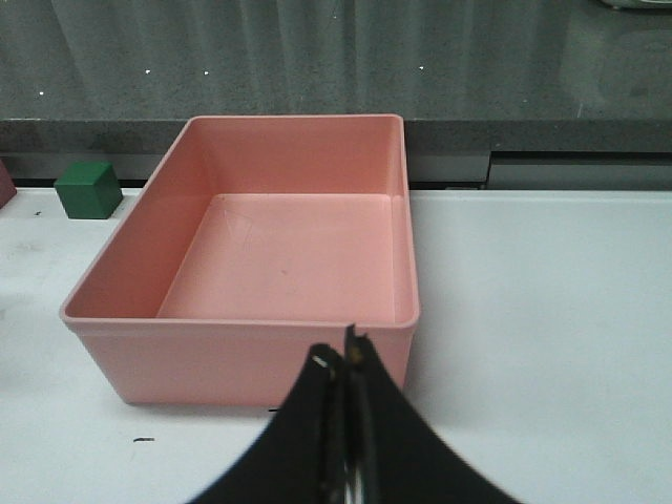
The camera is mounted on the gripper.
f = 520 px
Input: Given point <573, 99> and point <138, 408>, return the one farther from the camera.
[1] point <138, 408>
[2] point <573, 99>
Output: [2]
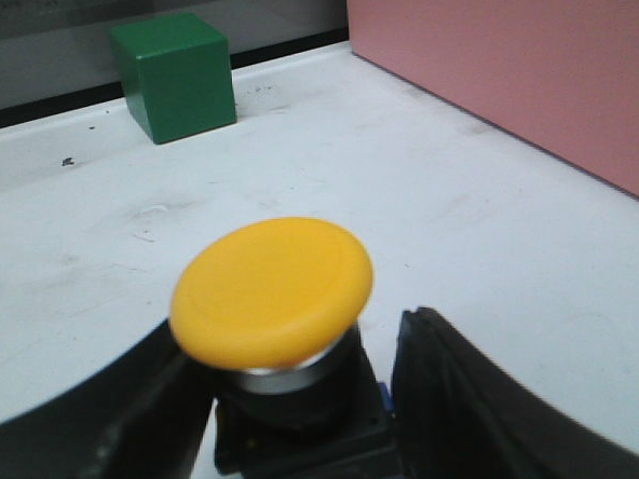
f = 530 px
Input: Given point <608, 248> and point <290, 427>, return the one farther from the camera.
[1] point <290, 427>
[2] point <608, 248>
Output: [2]
